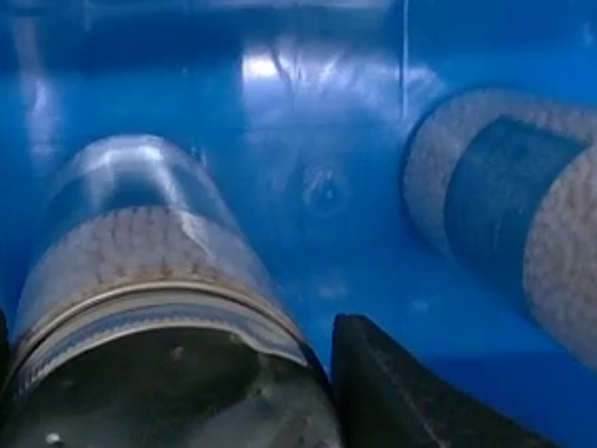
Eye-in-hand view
How far is the spot at pixel (x=99, y=70) from me, looking through this camera in cm? Leave out the unit.
25.5
Work out how far the spot at pixel (x=293, y=232) is from the camera's viewpoint. Give it in cm. Leave out the unit.
28.0
Quick one: depth of the spot at pixel (x=99, y=268) in cm? Leave out the unit.
12.8
Judging from the image, how far is the spot at pixel (x=91, y=348) from the spot at pixel (x=293, y=232) in cm? Leave out the unit.
17.2
Roughly how far is the spot at pixel (x=99, y=70) from the spot at pixel (x=246, y=287) in the actual scene in cm? Leave out the unit.
15.0
Seen from the camera, which is farther off, the spot at pixel (x=91, y=348) or the spot at pixel (x=339, y=120)?
spot at pixel (x=339, y=120)
